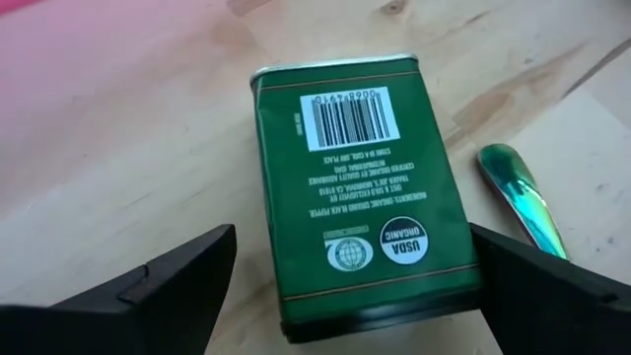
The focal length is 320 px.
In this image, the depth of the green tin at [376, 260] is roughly 8.3 centimeters.
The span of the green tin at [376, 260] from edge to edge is 5.3 centimeters.
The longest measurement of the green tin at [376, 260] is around 7.8 centimeters.
